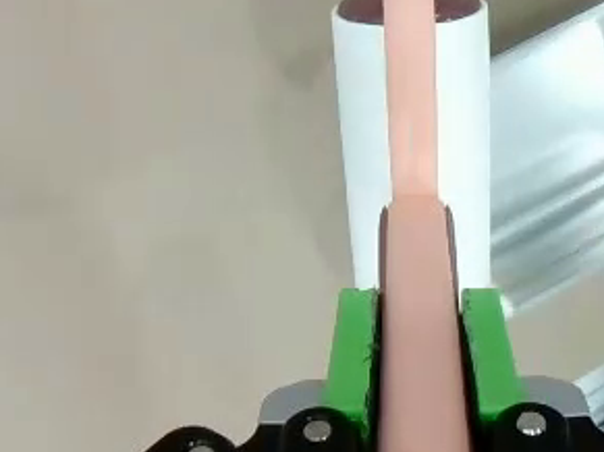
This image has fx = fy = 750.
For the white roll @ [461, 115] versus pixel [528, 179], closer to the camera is the white roll @ [461, 115].
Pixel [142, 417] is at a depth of 41 centimeters.
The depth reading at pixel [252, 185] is 37 centimeters.
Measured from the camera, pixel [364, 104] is 20 centimeters away.
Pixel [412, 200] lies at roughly 18 centimeters from the camera.
